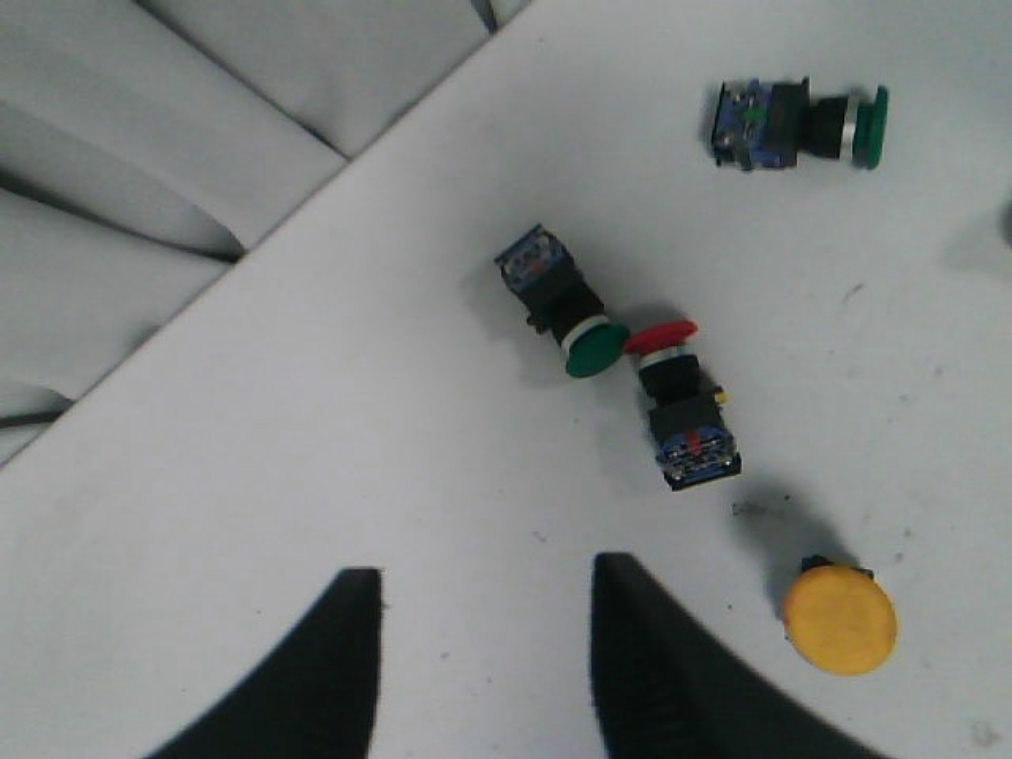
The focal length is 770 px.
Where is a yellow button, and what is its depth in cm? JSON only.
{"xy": [838, 615], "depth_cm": 28.4}
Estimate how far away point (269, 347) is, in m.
0.489
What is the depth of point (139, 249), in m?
0.444
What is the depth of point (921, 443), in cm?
35.7
